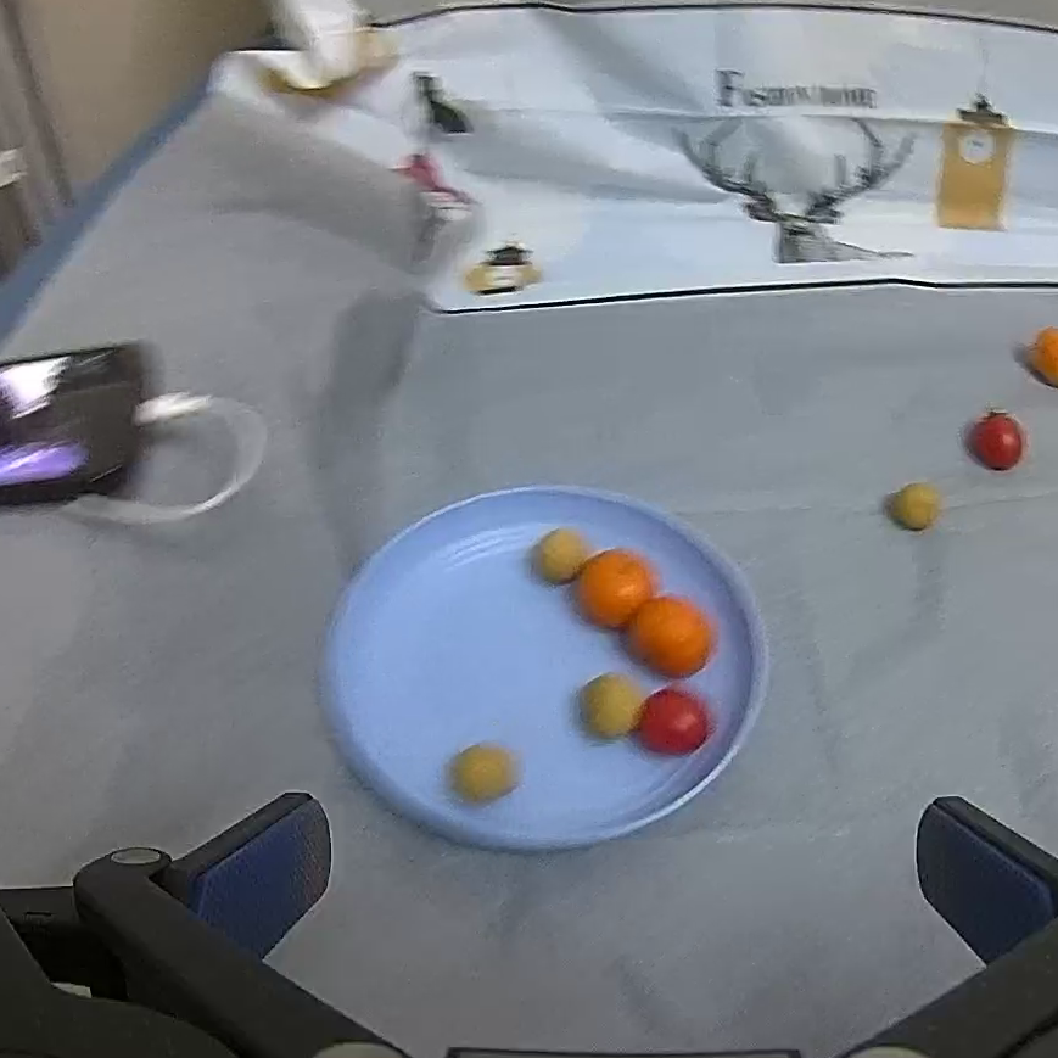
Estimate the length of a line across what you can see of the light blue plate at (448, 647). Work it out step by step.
True size ≈ 19.8 cm
Opposite edges: (324, 667), (765, 667)
Size in pixels = 765 - 324 = 441 px
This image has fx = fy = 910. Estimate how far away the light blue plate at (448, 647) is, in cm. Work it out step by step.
Depth = focal length * true size / size in pixels = 910 * 19.8 / 441 = 40.9 cm
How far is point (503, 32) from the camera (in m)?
0.575
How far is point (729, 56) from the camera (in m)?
0.594
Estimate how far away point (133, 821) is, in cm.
26.2
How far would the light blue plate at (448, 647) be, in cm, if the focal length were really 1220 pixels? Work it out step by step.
Depth = focal length * true size / size in pixels = 1220 * 19.8 / 441 = 54.8 cm
